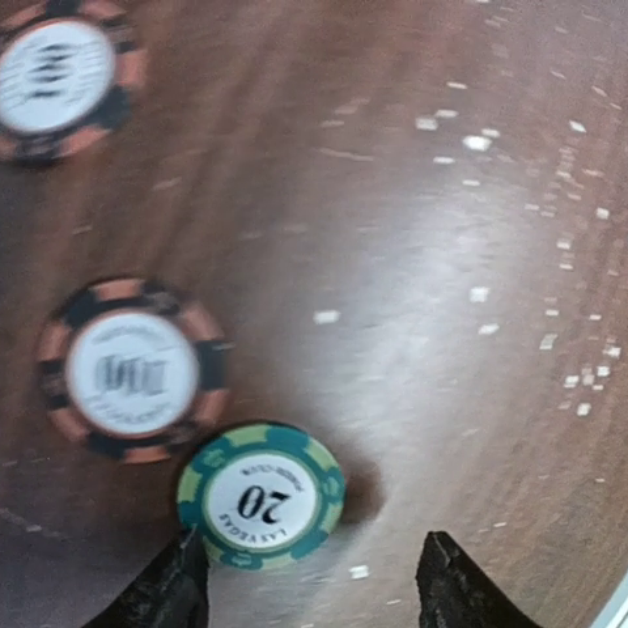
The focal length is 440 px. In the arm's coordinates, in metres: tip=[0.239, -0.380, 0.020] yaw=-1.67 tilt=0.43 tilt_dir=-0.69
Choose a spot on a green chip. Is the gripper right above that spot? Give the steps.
Green chip: at (263, 489)
Going straight down, the gripper lands at: (306, 539)
Error right in the image ~ -0.011 m
Error up in the image ~ 0.015 m
Image right, in the arm's axes = (cos(yaw), sin(yaw)) = (cos(-1.67), sin(-1.67)) = (-0.099, -0.995)
Image up, in the arm's axes = (-sin(yaw), cos(yaw)) = (0.995, -0.099)
Move = error right * image right + error up * image up = -0.011 * (-0.099, -0.995) + 0.015 * (0.995, -0.099) = (0.016, 0.009) m
New position = tip + move = (0.239, -0.380) + (0.016, 0.009) = (0.255, -0.371) m
Length of the move = sqrt(0.016**2 + 0.009**2) = 0.018 m
Lined up (within 0.02 m)? 0.018 < 0.02, so yes
